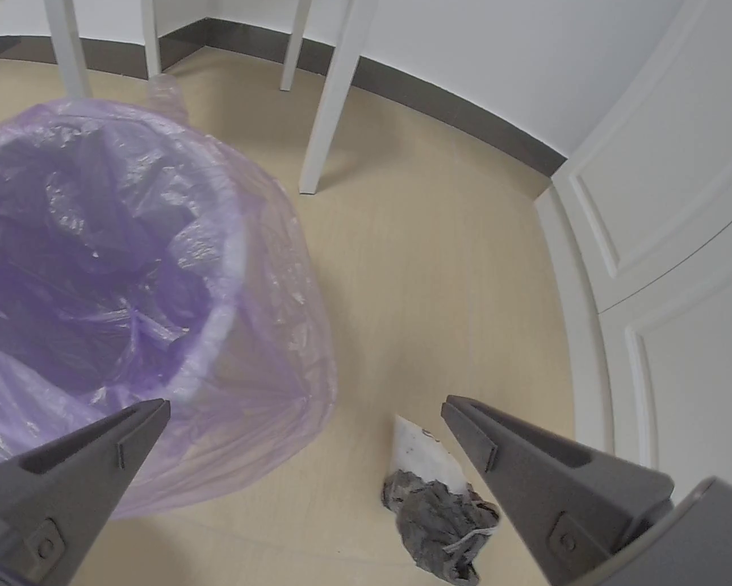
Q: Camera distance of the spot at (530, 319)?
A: That's 548 millimeters.
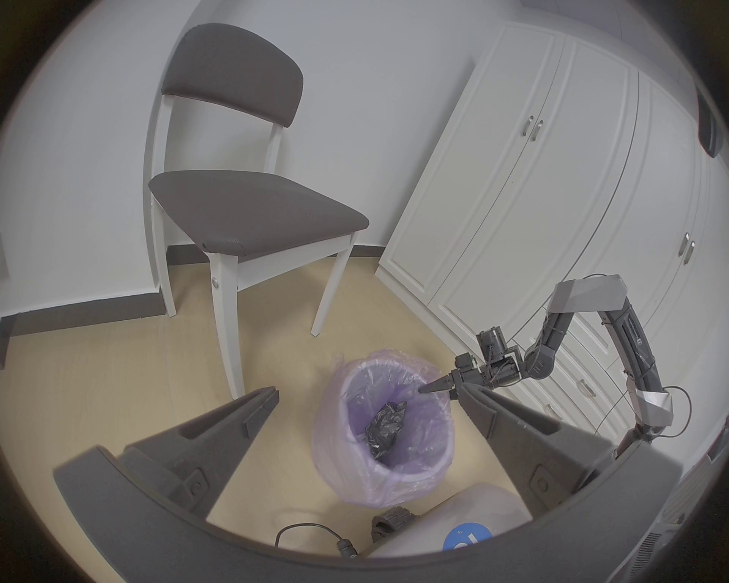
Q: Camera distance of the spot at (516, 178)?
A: That's 593 millimeters.
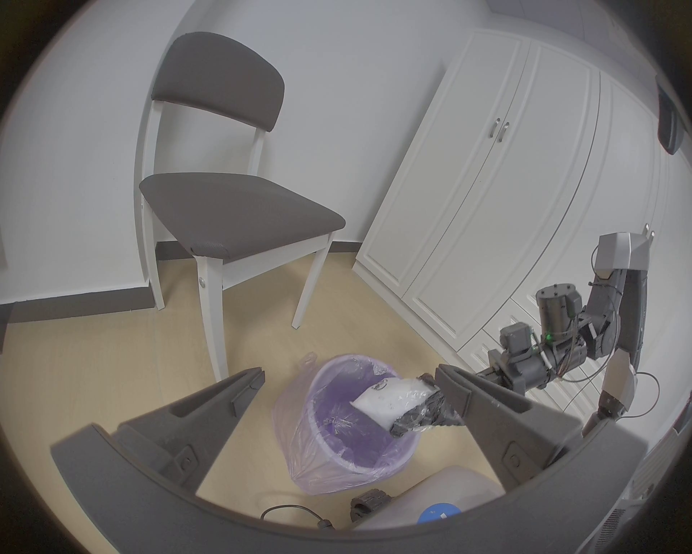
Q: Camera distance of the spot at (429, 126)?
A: That's 741 millimeters.
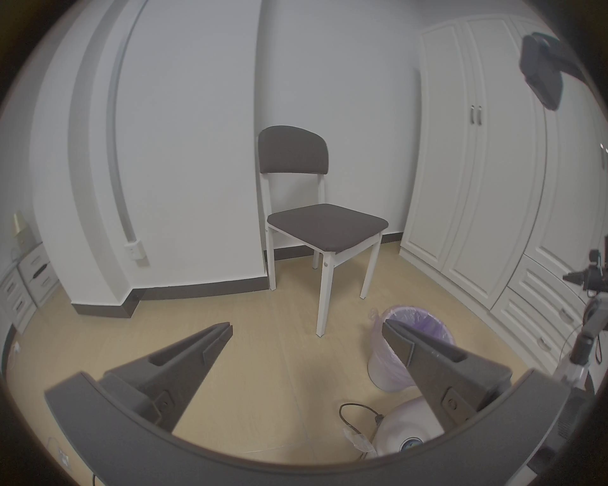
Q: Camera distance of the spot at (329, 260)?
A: That's 461 millimeters.
